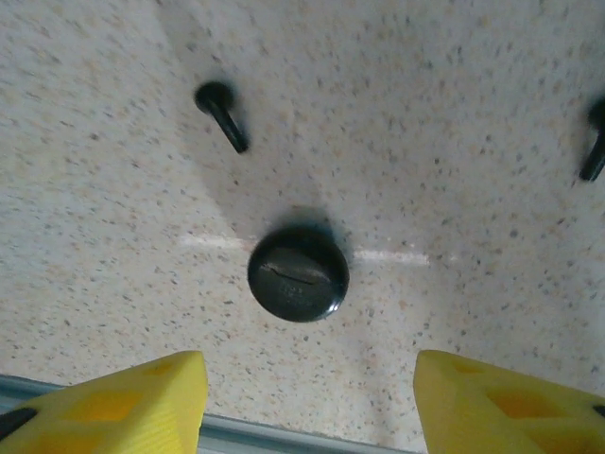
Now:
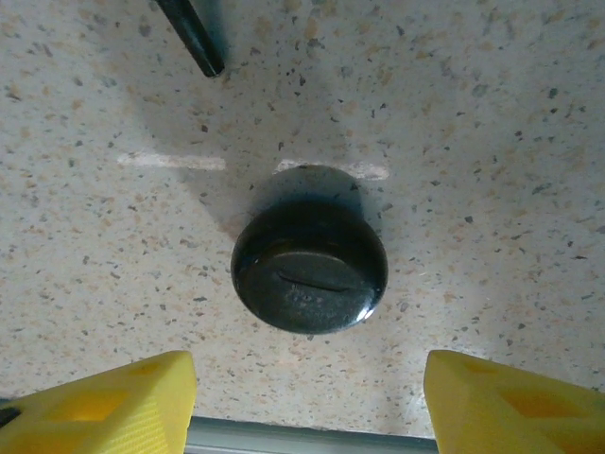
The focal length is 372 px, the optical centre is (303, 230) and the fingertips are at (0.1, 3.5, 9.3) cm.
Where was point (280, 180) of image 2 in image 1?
[280, 215]
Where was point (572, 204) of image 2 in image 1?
[471, 232]
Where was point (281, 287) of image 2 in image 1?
[276, 280]
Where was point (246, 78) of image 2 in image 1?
[260, 154]
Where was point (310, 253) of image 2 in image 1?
[294, 257]
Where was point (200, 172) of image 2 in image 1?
[233, 209]
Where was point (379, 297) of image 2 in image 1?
[343, 293]
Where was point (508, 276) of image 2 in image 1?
[441, 288]
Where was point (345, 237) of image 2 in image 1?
[316, 248]
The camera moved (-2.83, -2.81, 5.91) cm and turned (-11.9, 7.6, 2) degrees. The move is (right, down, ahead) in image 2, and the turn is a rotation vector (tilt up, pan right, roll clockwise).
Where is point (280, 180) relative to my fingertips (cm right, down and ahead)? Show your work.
Match in image 1: (280, 215)
Lens distortion: small
Without the rotation = (280, 215) rotated by (11.9, -7.6, -2) degrees = (226, 136)
Parallax in x = 226 - 280 = -54 px
Pixels from centre = 226 - 303 = -77 px
Depth = (focal length * move right - pixels from centre * move ahead) / parallax = (372 * (-2.83) - (-77) * 5.91) / (-54) = (-1052.76 - (-455.07)) / (-54) = -597.69 / (-54) = 11.1 cm
Right of the camera = (x - centre x) * depth / focal length = (280 - 303) * 11.1 / 372 = -0.7 cm
Down from the camera = (y - centre y) * depth / focal length = (180 - 230) * 11.1 / 372 = -1.5 cm
From the fingertips = (right, down, depth) - fingertips = (-0.7, -1.5, 11.1) - (0.1, 3.5, 9.3) = (-0.8, -5.0, 1.8) cm
Between the fingers? no
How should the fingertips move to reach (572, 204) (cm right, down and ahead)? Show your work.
Match in image 1: (471, 232)
Lens distortion: small
Without the rotation = (471, 232) rotated by (11.9, -7.6, -2) degrees = (416, 151)
Parallax in x = 416 - 572 = -156 px
Pixels from centre = 416 - 303 = 113 px
Depth = (focal length * move right - pixels from centre * move ahead) / parallax = (372 * (-2.83) - 113 * 5.91) / (-156) = (-1052.76 - 667.83) / (-156) = -1720.59 / (-156) = 11.0 cm
Right of the camera = (x - centre x) * depth / focal length = (572 - 303) * 11.0 / 372 = 8.0 cm
Down from the camera = (y - centre y) * depth / focal length = (204 - 230) * 11.0 / 372 = -0.8 cm
From the fingertips = (right, down, depth) - fingertips = (8.0, -0.8, 11.0) - (0.1, 3.5, 9.3) = (7.9, -4.3, 1.7) cm
Between the fingers? no
